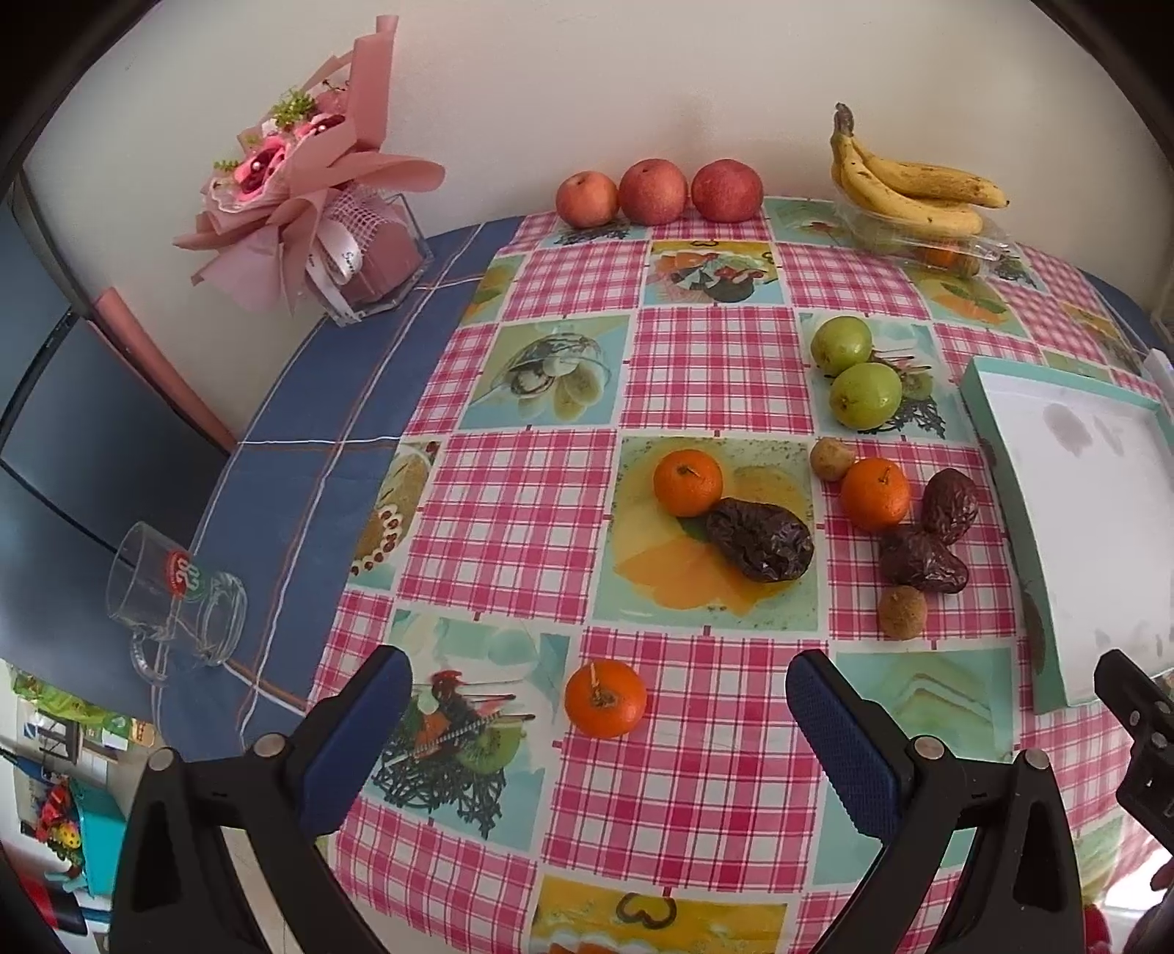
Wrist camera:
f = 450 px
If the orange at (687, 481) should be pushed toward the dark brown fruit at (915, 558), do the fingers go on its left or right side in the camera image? left
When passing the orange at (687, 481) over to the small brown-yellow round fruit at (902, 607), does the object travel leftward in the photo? no
